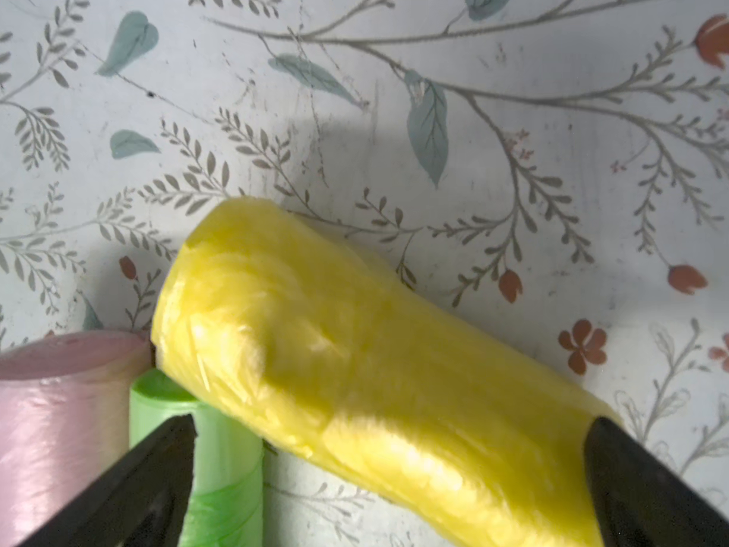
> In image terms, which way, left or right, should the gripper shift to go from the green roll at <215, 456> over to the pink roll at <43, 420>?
left
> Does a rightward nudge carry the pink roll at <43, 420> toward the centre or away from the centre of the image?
toward the centre
